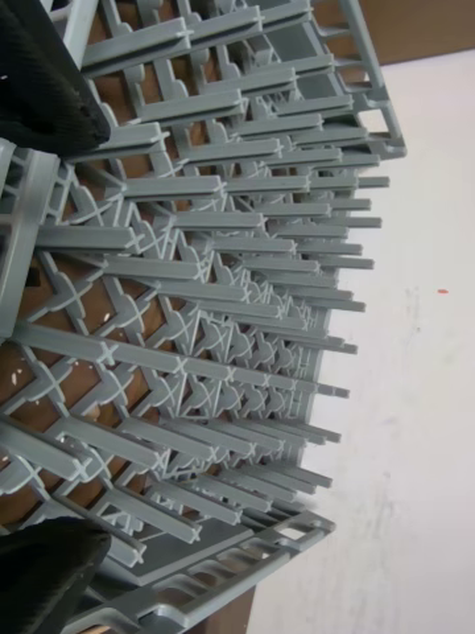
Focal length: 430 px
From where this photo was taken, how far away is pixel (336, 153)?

44.7 cm.

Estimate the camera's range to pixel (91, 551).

8.0 cm.

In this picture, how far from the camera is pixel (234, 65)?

35.9 cm.

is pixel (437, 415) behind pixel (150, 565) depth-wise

Yep.

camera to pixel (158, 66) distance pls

31.0 cm.

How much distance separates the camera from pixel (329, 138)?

52.5 cm.

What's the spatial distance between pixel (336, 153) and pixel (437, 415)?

32.9 cm.

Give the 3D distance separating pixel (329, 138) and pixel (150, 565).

48.6 cm.

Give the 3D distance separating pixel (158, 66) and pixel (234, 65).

7.8 cm.

